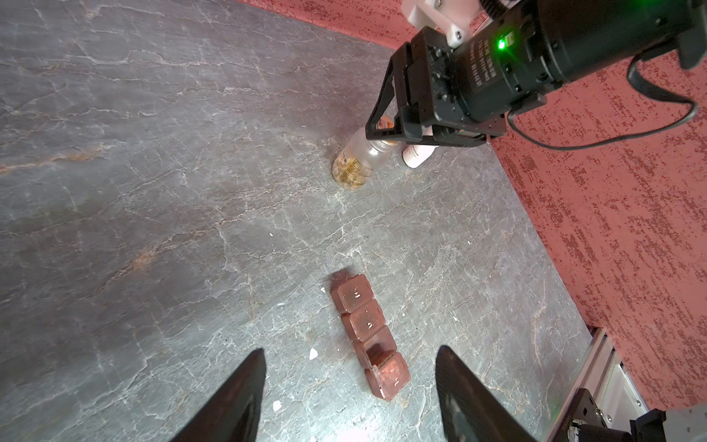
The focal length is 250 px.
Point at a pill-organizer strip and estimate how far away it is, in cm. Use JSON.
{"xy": [359, 302], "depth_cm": 26.6}
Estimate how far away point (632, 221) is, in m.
0.51
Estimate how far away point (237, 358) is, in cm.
21.5
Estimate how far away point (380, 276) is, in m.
0.32
